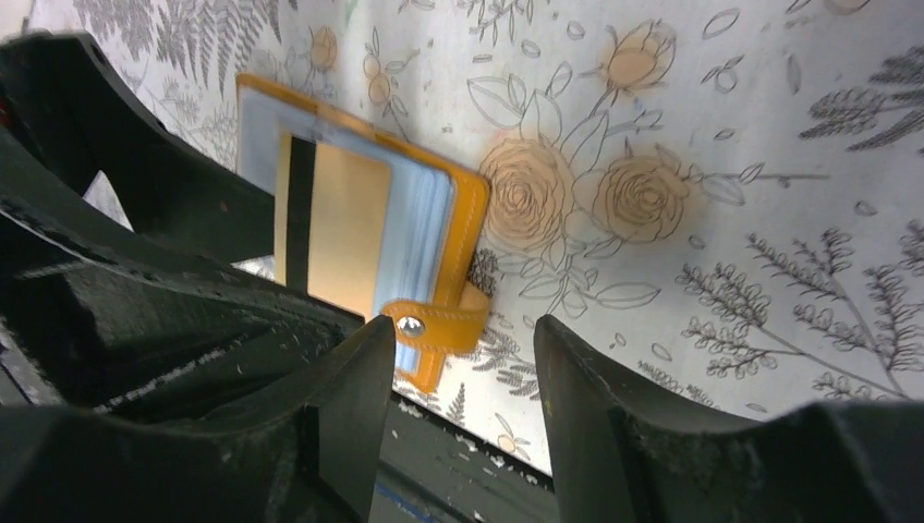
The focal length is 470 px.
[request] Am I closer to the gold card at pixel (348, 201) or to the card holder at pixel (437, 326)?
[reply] card holder
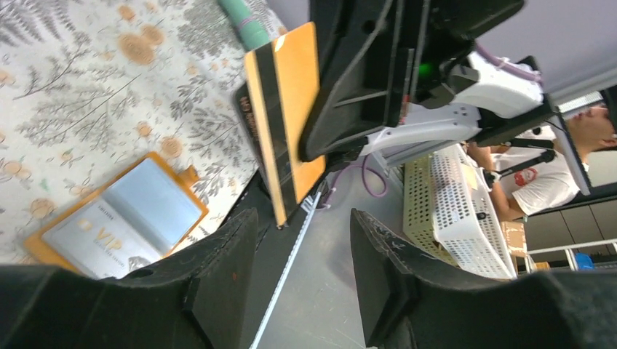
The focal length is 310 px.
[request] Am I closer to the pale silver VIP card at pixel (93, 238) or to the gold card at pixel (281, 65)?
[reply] gold card
